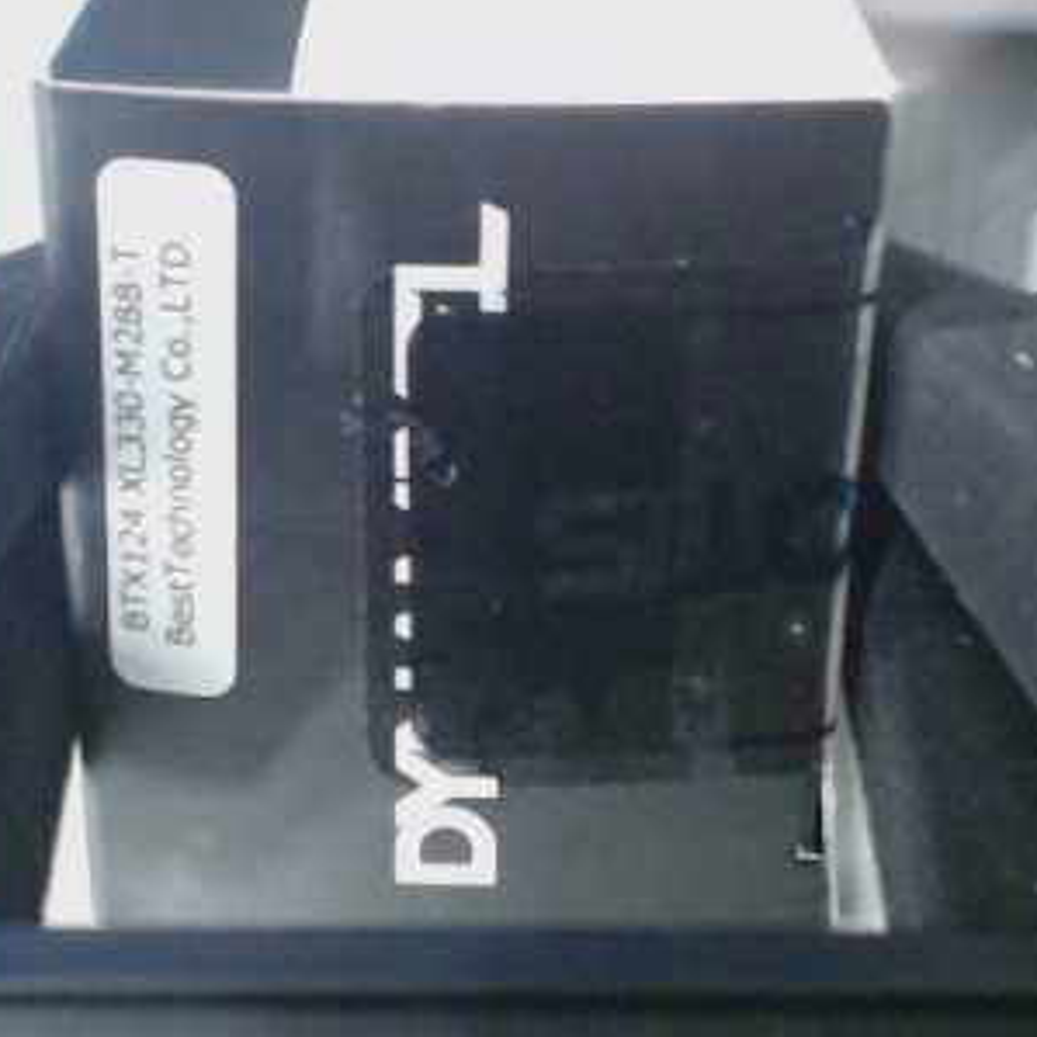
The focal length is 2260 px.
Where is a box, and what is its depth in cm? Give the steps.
Pixel: (459, 178)
Edge pixels: (75, 390), (863, 396)
Span in the image = √((863 − 75)² + (396 − 390)²) = 788 px
True span ≈ 4.5 cm
Distance from the camera = focal length × true span / span in the image = 2260 × 4.5 / 788 = 12.9 cm
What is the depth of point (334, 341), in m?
0.127
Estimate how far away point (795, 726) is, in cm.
13.6
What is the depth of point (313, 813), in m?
0.139
